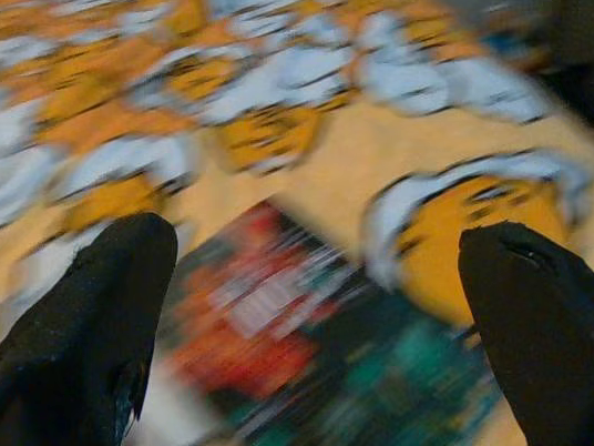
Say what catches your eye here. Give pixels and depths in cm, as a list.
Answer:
- book (331, 362): 26.9 cm

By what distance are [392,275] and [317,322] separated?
2.53 inches

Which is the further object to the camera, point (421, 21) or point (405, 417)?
point (421, 21)

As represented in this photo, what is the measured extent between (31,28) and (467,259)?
0.966m

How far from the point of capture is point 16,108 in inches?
22.06

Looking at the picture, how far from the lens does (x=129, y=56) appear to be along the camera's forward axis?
2.114 ft

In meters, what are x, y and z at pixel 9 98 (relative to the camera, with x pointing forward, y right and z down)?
(0.588, -0.391, -0.169)

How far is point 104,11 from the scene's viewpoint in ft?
2.705

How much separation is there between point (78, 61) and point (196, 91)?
10.09 inches

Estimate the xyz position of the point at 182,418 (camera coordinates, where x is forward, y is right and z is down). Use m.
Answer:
(0.252, -0.064, 0.110)

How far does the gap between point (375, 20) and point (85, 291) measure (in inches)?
26.04

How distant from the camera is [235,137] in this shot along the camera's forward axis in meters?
0.454

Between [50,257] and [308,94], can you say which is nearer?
[50,257]

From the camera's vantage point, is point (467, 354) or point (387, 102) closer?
point (467, 354)

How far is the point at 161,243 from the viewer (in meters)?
0.094

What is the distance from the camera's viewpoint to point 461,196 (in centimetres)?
35.8

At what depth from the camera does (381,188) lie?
375 millimetres

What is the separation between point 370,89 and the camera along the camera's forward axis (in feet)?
1.618
